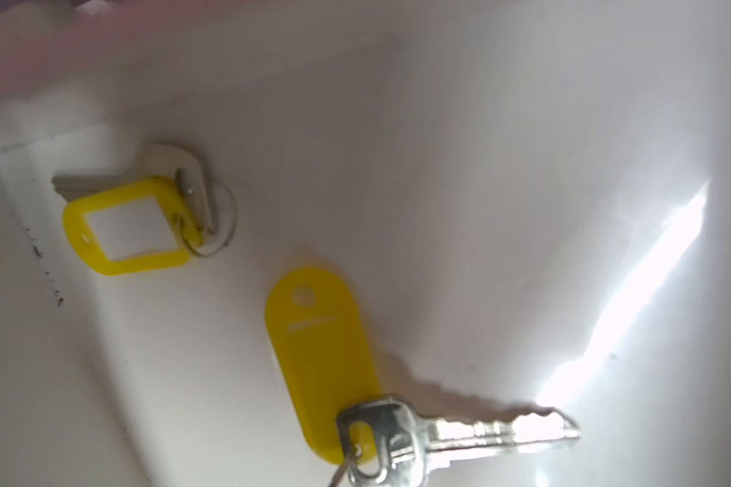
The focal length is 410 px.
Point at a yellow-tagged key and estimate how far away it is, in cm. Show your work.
Pixel: (312, 311)
Opposite edges: (284, 377), (369, 348)
Size in pixels = sqrt((369 - 284)**2 + (377 - 348)**2) = 90 px
True size ~ 2.4 cm
Distance from the camera = focal length * true size / size in pixels = 410 * 2.4 / 90 = 10.9 cm
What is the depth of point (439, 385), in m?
0.100
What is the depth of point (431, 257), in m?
0.087
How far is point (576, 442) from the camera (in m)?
0.094
